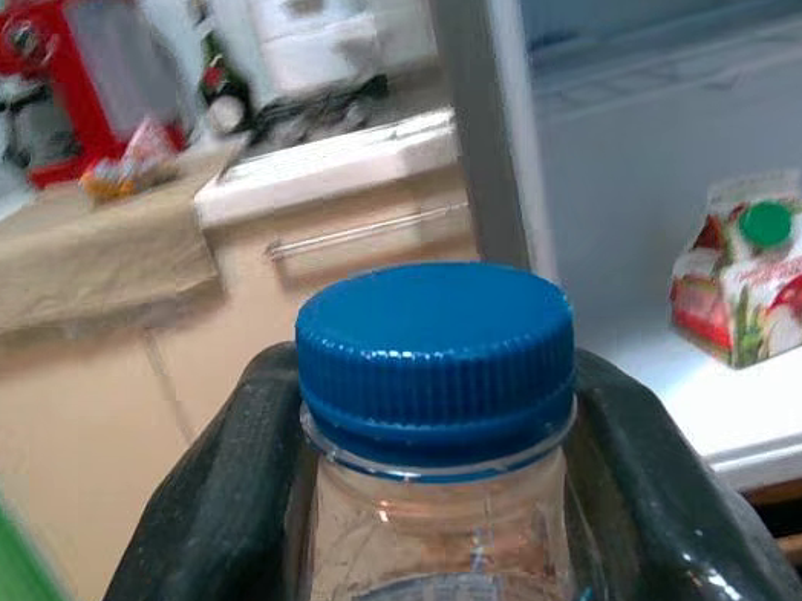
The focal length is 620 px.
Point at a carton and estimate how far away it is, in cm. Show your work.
Position in the image: (750, 280)
Opposite edges: (743, 366), (756, 174)
Apparent size = sqrt((756 - 743)**2 + (366 - 174)**2) = 192 px
True size ~ 12.2 cm
Distance = focal length * true size / apparent size = 620 * 12.2 / 192 = 39.4 cm
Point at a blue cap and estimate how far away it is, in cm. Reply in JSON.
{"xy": [438, 364], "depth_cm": 5.9}
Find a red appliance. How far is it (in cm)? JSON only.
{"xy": [94, 69], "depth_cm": 91.1}
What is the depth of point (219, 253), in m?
0.705
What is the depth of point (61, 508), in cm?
85.6
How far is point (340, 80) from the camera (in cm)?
96.1
